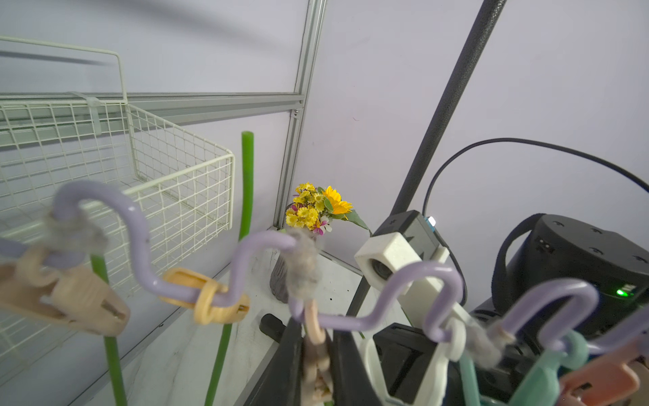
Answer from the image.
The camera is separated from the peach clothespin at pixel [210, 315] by 7.3 cm.
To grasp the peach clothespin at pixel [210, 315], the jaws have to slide left.
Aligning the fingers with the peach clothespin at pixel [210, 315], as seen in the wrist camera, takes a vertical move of 2.4 cm up.
